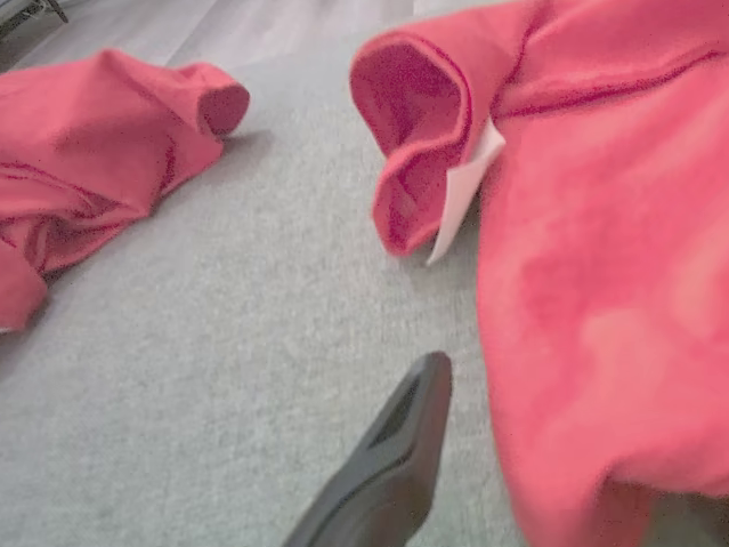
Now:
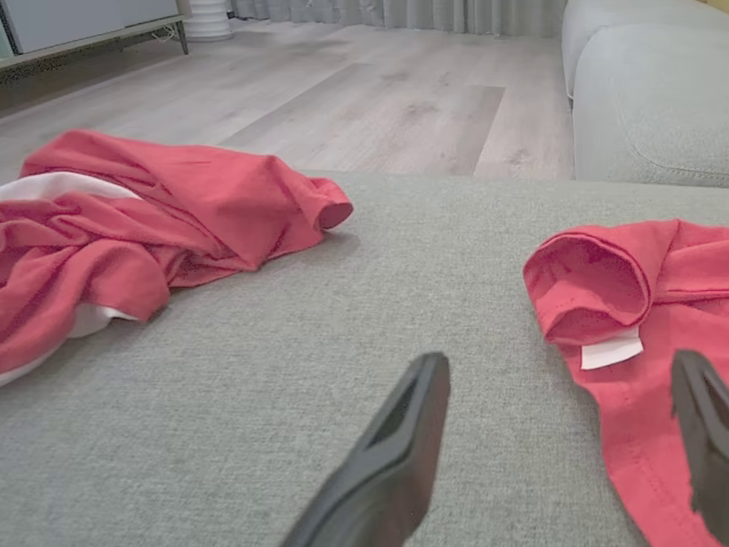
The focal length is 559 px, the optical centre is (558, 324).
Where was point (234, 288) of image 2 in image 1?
[128, 247]
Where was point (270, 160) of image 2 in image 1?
[108, 57]
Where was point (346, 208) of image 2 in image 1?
[238, 94]
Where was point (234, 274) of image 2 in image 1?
[125, 229]
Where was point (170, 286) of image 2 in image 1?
[43, 271]
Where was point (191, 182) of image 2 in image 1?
[9, 121]
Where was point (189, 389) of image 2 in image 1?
[97, 404]
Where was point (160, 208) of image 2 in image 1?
out of view
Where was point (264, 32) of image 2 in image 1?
out of view
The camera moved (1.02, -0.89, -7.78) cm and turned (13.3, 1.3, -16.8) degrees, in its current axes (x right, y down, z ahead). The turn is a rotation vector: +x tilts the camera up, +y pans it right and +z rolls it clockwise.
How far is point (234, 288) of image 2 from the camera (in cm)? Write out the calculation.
Same point in image 1: (128, 247)
Lens distortion: too large to triangulate
Estimated depth ≈ 28.1 cm
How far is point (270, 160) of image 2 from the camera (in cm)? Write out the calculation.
Same point in image 1: (108, 57)
Lens distortion: too large to triangulate
Estimated depth ≈ 30.0 cm
